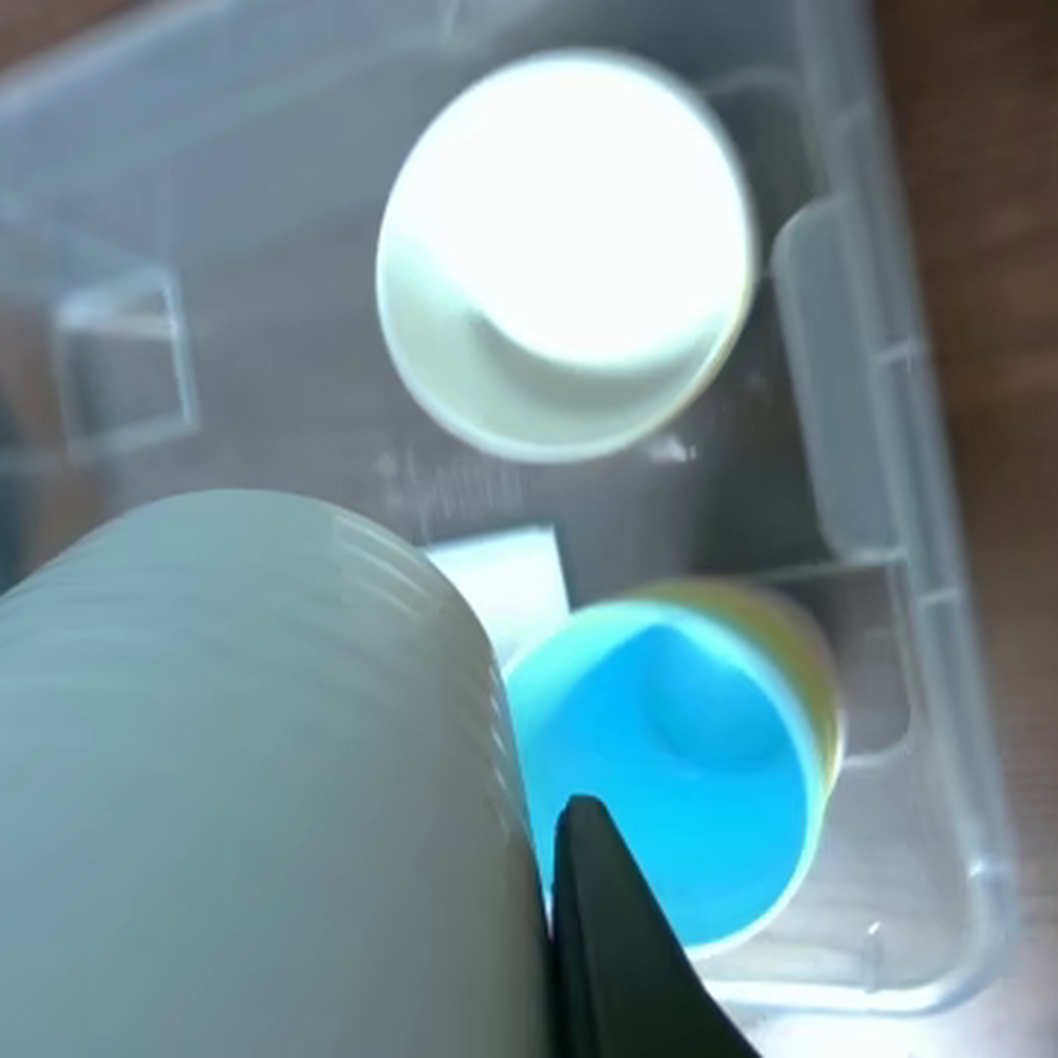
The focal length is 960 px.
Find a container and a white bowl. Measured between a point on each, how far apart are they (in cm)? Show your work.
Container: pixel (48, 293), depth: about 43.9 cm
White bowl: pixel (567, 269), depth: about 30.0 cm
Gap across the image: about 23.4 cm
Depth gap = 43.9 - 30.0 = 13.9 cm
Straight-line distance = sqrt(gap across the image^2 + depth gap^2) = sqrt(23.4^2 + 13.9^2) = 27.2 cm
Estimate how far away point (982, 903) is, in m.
0.20
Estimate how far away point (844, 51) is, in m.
0.32
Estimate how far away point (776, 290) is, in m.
0.33
